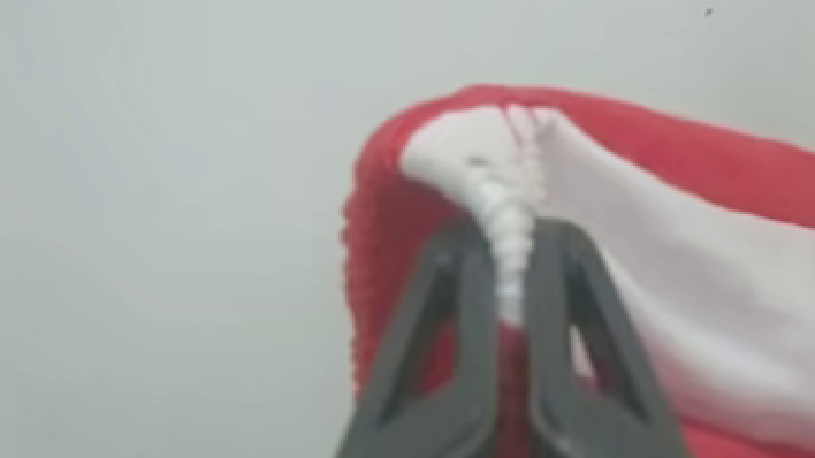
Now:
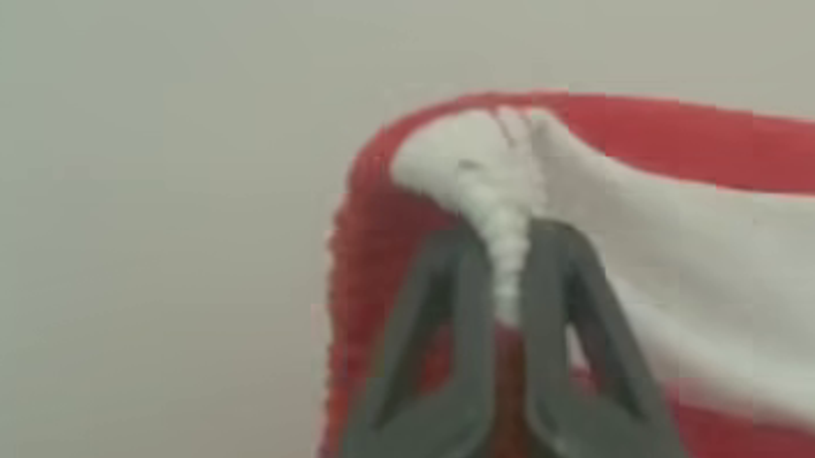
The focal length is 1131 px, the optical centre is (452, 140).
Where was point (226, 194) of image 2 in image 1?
out of view
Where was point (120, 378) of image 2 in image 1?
out of view
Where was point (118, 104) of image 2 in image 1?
out of view
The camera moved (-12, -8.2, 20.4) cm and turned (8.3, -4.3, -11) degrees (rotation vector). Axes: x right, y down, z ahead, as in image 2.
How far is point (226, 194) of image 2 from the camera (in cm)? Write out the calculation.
Same point in image 1: out of view, so can't triangulate
Depth ≈ 22.6 cm
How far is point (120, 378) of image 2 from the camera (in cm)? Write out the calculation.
Same point in image 1: out of view, so can't triangulate
Depth ≈ 22.3 cm
